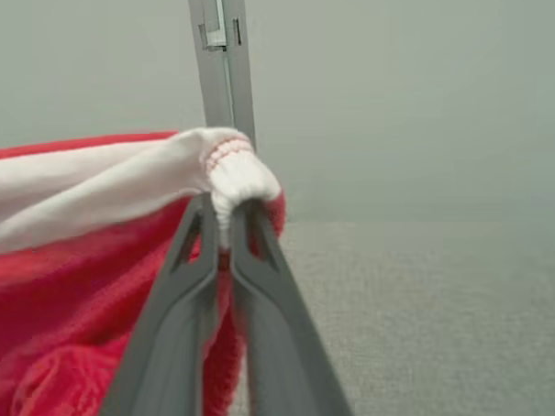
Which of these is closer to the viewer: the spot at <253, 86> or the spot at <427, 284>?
The spot at <427, 284>.
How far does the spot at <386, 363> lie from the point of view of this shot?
27.7 centimeters.
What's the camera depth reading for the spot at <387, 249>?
37.8 centimeters.
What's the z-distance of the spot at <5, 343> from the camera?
13.1 centimeters.
